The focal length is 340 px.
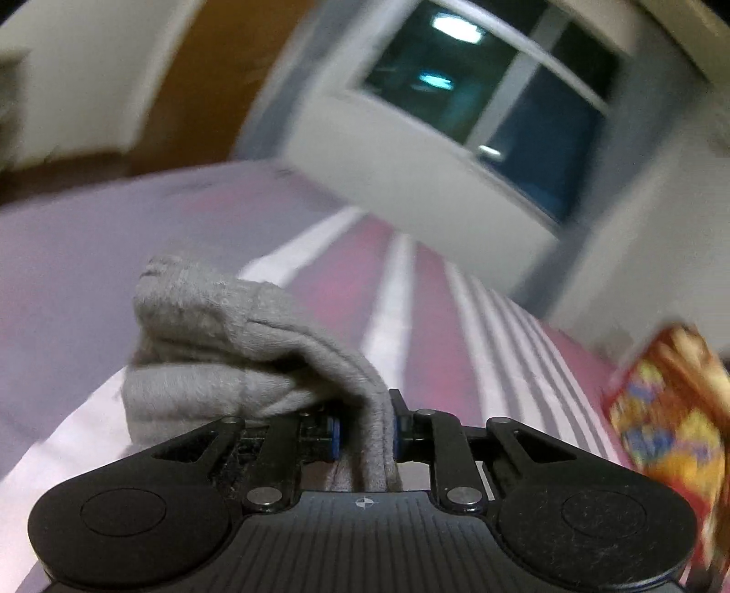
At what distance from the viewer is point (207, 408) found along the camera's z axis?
4.02 inches

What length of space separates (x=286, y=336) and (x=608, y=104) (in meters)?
2.530

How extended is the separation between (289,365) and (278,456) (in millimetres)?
37

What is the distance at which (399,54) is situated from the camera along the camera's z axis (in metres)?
1.540

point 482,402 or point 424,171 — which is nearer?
point 482,402

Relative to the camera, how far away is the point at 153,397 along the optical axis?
104 millimetres

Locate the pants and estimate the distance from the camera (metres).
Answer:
[205, 329], 0.101 metres

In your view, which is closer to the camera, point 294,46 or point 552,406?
point 552,406

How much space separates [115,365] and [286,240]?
41.0 cm

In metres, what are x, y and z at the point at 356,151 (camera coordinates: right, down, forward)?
(-0.053, -0.918, 1.753)

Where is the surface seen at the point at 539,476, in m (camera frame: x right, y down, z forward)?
(0.038, 0.036, 0.061)

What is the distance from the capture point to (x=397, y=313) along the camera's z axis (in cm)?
57.1

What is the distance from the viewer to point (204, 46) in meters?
1.449

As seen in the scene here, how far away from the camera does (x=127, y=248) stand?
31.4 cm

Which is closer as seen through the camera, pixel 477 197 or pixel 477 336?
pixel 477 336

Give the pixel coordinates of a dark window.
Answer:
[478,90]

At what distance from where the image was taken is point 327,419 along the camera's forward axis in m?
0.103

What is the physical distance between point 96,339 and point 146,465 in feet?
0.733

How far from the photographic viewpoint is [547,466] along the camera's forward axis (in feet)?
0.211
